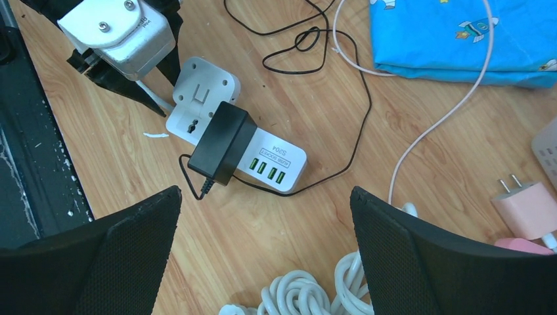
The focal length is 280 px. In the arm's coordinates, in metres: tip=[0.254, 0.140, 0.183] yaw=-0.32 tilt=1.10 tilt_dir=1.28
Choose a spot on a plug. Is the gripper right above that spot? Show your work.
Plug: at (525, 206)
Going straight down, the gripper lands at: (281, 209)
Gap right in the image ≈ 0.230 m
Gap up in the image ≈ 0.000 m
Image right, in the arm's axes = (cos(yaw), sin(yaw)) = (cos(-0.32), sin(-0.32)) = (0.949, -0.315)
Image up, in the arm's axes = (-sin(yaw), cos(yaw)) = (0.315, 0.949)
Move = gap right × image right + gap up × image up = 0.230 × (0.949, -0.315) + 0.000 × (0.315, 0.949) = (0.218, -0.072) m
Goal = tip + move = (0.254, 0.140) + (0.218, -0.072) = (0.472, 0.068) m
Distance to move = √(0.218² + (-0.072)²) = 0.230 m
Lined up (within 0.02 m)? 0.230 ≥ 0.02, so no
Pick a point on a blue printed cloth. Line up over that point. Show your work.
Blue printed cloth: at (430, 36)
Going straight down, the gripper lands at: (281, 209)
Gap right in the image ≈ 0.164 m
Gap up in the image ≈ 0.182 m
Image right, in the arm's axes = (cos(yaw), sin(yaw)) = (cos(-0.32), sin(-0.32)) = (0.949, -0.315)
Image up, in the arm's axes = (-sin(yaw), cos(yaw)) = (0.315, 0.949)
Move = gap right × image right + gap up × image up = 0.164 × (0.949, -0.315) + 0.182 × (0.315, 0.949) = (0.213, 0.121) m
Goal = tip + move = (0.254, 0.140) + (0.213, 0.121) = (0.467, 0.261) m
Distance to move = √(0.213² + 0.121²) = 0.245 m
Lined up before moving (within 0.02 m)? 0.245 ≥ 0.02, so no
